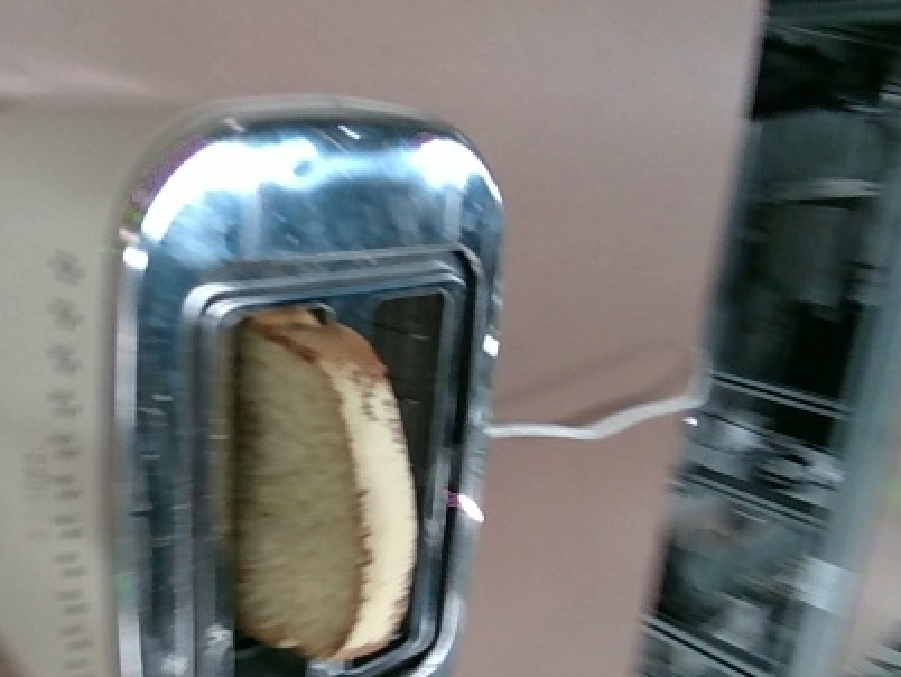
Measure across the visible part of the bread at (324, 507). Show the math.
Physical size ≈ 10.6 cm
Opposite edges: (315, 305), (331, 663)
Size in the image = √((331 − 315)² + (663 − 305)²) = 358 px
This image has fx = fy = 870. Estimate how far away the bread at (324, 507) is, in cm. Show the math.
Distance = focal length × physical size ÷ size in the image = 870 × 10.6 ÷ 358 = 25.8 cm
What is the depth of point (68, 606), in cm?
27.5
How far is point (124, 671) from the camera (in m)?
0.251
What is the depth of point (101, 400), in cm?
23.1
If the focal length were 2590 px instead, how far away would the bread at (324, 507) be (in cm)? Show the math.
Distance = focal length × physical size ÷ size in the image = 2590 × 10.6 ÷ 358 = 76.7 cm
